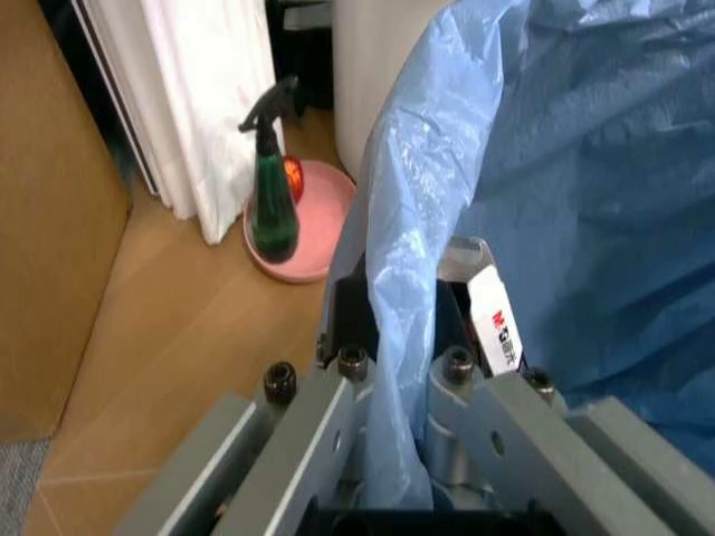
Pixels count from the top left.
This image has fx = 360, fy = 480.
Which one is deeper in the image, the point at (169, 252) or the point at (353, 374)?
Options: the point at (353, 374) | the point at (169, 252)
the point at (169, 252)
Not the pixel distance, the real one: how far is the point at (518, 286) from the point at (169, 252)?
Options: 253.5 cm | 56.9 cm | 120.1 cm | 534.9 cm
56.9 cm
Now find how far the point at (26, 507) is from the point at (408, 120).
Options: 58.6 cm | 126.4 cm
58.6 cm
